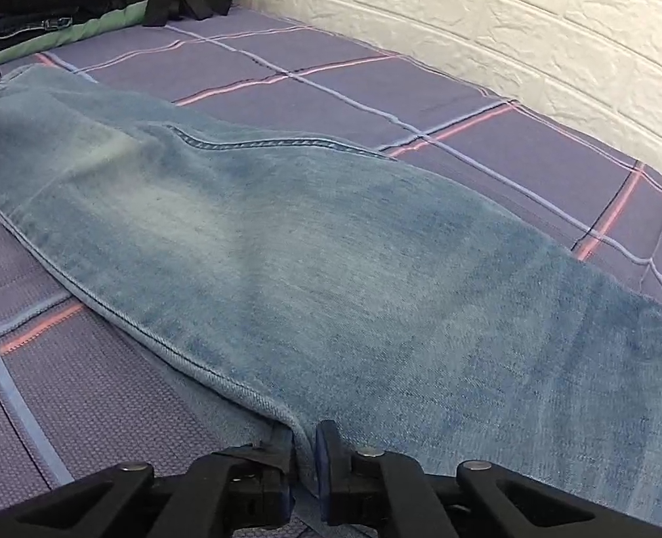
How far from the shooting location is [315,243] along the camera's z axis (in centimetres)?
23.0

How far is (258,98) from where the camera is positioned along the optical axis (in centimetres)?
38.8

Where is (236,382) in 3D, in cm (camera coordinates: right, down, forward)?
(-3.2, 3.9, 16.1)

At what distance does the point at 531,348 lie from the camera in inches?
7.71

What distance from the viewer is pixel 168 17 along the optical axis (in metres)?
0.563

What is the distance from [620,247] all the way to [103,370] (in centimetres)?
32.2

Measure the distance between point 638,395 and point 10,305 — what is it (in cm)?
28.2

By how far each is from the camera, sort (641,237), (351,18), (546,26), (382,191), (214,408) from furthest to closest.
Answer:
(351,18)
(546,26)
(641,237)
(382,191)
(214,408)

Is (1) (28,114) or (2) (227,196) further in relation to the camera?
(1) (28,114)

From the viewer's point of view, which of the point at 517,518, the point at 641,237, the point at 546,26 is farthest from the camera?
the point at 546,26

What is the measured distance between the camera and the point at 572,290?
20.1 centimetres

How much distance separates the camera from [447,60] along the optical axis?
57.3 cm

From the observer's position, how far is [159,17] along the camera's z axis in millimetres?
554

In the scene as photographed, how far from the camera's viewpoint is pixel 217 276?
0.698ft

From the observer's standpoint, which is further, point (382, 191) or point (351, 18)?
point (351, 18)

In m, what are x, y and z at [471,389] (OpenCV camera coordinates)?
(0.049, 0.041, 0.162)

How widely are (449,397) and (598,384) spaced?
0.079 meters

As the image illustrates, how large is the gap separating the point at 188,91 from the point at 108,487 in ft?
1.242

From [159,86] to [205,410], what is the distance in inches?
13.15

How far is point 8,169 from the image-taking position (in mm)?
269

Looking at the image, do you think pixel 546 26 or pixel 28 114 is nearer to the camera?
pixel 28 114

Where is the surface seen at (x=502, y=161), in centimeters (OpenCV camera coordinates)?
(13.4, -8.5, 36.0)

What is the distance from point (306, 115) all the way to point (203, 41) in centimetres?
23.0
